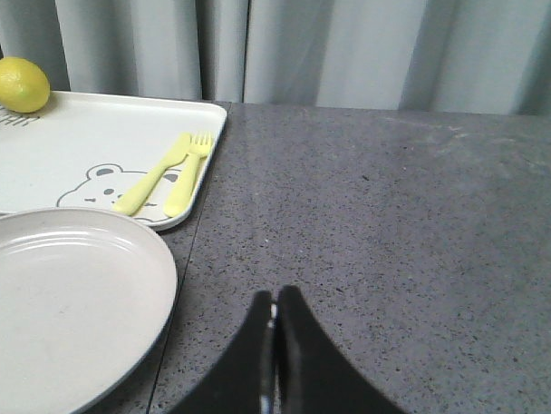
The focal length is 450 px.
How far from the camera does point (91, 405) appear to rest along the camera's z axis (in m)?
0.271

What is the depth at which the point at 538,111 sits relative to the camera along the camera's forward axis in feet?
2.295

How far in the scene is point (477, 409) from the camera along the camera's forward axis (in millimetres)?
281

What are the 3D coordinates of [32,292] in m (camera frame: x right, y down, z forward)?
(-0.182, 0.064, 0.337)

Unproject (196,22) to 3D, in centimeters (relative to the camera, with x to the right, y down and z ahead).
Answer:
(-10.9, -25.4, 61.4)

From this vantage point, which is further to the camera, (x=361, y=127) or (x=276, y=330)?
(x=361, y=127)

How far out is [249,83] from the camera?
2.158ft

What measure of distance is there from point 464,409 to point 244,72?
0.519m

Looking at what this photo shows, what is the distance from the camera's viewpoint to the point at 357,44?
24.91 inches

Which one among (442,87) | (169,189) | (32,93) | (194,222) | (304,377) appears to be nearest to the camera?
(304,377)

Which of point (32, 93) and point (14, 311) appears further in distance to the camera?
point (32, 93)

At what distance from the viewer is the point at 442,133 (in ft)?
1.976

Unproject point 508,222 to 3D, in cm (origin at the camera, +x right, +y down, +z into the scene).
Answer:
(23.0, 1.6, 44.4)

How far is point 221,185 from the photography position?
18.49 inches

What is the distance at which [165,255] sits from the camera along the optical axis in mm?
341

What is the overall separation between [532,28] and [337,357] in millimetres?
674

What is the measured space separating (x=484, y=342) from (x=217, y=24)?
50.6 centimetres

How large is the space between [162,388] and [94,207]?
0.207 m

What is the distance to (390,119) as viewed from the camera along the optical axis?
24.91 inches

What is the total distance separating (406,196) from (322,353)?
1.359 ft

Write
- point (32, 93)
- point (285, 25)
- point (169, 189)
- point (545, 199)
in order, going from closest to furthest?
point (169, 189), point (545, 199), point (32, 93), point (285, 25)

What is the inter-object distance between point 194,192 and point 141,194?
0.175ft

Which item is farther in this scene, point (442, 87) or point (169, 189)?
point (442, 87)
